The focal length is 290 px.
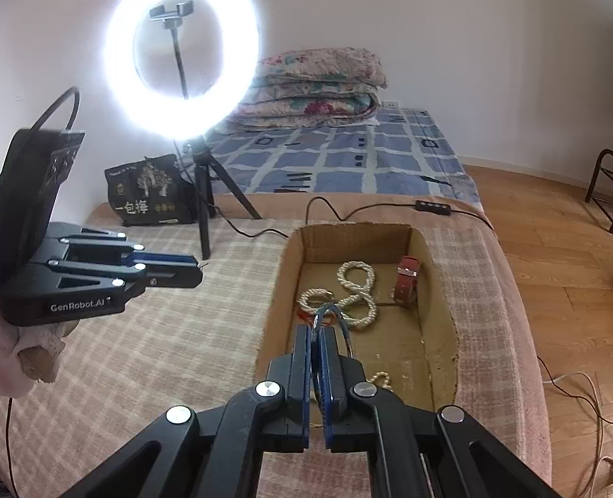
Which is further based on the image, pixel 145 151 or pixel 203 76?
pixel 203 76

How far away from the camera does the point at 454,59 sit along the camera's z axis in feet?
3.62

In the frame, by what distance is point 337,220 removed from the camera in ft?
1.64

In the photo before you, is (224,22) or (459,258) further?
(459,258)

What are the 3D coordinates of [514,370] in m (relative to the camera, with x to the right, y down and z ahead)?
(0.222, 0.127, 0.225)

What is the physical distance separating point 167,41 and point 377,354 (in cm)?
124.0

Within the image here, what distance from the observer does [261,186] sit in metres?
0.68

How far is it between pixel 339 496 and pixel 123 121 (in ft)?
3.44

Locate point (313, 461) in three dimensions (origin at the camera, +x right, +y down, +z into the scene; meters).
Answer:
(0.006, 0.192, 0.206)

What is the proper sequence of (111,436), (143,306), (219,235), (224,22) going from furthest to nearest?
1. (219,235)
2. (143,306)
3. (224,22)
4. (111,436)

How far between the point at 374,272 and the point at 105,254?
32.1 centimetres

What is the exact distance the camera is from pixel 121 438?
219mm

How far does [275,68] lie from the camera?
0.93 meters

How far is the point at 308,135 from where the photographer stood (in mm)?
992

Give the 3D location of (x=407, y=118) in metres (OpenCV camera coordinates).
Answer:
(0.453, -0.593, 1.143)

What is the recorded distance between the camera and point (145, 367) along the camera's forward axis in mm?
297

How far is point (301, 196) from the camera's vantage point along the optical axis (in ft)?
1.91

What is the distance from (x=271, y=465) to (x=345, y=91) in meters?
1.10

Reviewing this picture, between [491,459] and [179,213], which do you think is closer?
[491,459]

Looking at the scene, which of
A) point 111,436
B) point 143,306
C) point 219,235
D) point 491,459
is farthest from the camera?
point 219,235

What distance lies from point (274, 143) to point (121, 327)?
793mm

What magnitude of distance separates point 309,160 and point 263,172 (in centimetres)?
14.2

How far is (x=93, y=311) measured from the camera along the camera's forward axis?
119 millimetres
